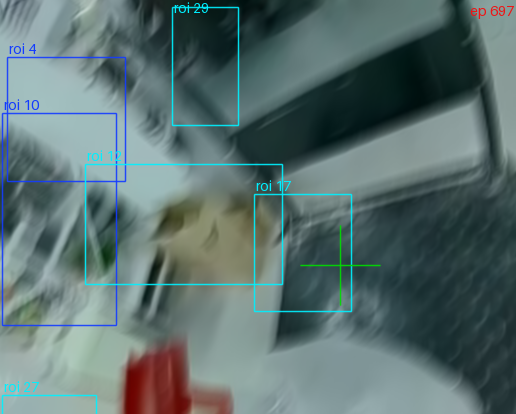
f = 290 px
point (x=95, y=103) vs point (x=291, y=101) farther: Point (x=95, y=103)
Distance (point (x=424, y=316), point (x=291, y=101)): 47.4 cm
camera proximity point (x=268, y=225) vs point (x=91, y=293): Point (x=91, y=293)
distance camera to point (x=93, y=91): 104.0 cm
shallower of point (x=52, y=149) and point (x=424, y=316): Point (x=424, y=316)
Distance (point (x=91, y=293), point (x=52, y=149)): 58.8 cm
